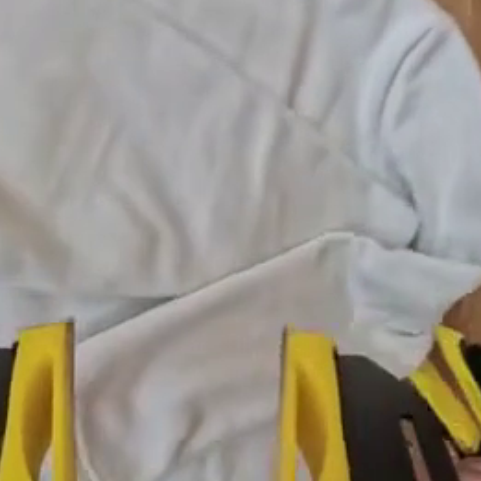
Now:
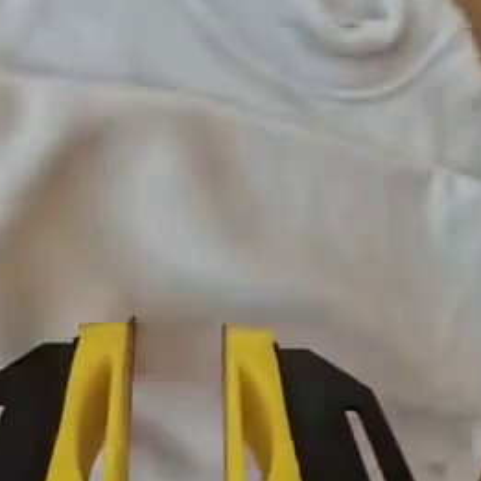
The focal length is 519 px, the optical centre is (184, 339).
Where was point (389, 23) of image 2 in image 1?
out of view
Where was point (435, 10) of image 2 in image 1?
out of view
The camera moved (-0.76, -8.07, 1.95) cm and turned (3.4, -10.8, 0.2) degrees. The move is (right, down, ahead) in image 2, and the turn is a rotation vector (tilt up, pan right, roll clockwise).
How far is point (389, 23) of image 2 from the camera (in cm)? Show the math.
Same point in image 1: out of view, so can't triangulate
Depth by eye ≈ 23.6 cm
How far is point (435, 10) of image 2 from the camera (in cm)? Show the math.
Same point in image 1: out of view, so can't triangulate
Depth by eye ≈ 25.5 cm
